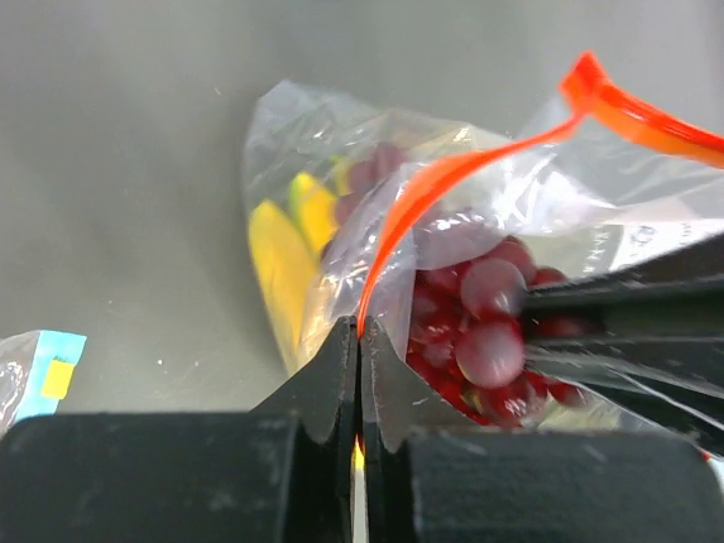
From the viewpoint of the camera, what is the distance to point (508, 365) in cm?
14.6

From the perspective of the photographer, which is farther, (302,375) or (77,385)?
(77,385)

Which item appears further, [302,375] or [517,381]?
[517,381]

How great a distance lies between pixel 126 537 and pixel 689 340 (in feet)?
0.446

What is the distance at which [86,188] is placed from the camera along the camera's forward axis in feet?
0.866

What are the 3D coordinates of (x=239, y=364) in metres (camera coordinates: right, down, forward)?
(-0.078, 0.059, 0.314)

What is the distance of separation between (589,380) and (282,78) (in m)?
0.250

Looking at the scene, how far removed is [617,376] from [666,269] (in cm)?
3.6

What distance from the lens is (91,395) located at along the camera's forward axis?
27.6 cm

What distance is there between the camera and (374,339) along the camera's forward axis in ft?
0.401

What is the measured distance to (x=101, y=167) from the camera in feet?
0.873

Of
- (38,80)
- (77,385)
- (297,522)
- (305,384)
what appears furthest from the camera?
(77,385)

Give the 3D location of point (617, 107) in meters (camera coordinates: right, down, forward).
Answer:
(0.069, -0.044, 0.132)

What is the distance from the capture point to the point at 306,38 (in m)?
0.313

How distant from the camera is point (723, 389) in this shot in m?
0.115

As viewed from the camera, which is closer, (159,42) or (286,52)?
(159,42)

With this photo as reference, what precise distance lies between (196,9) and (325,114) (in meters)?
0.096

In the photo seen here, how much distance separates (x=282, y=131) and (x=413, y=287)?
178 millimetres

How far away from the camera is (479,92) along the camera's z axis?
1.251 ft

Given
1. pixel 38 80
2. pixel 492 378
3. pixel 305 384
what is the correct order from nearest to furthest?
1. pixel 305 384
2. pixel 492 378
3. pixel 38 80

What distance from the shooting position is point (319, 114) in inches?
12.61

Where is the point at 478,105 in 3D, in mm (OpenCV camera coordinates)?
(90, -129, 382)

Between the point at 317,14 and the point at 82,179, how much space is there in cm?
17.7
